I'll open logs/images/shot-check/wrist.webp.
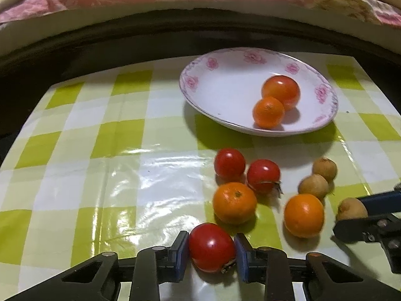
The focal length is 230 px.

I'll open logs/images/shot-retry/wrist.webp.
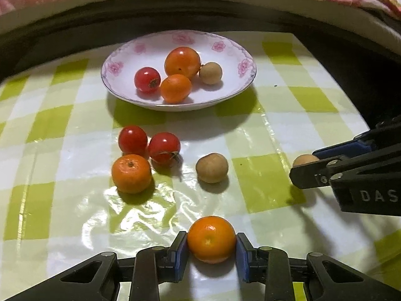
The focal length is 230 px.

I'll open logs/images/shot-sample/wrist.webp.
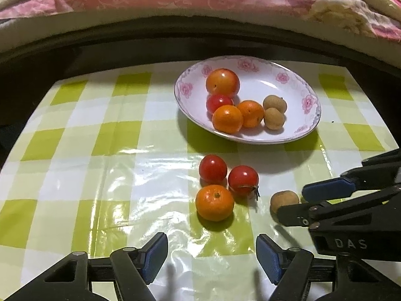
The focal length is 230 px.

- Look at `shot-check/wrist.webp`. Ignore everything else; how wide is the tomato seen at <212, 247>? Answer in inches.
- 1.1 inches or so.
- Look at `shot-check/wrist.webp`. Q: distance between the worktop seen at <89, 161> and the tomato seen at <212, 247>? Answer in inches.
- I get 6.3 inches.
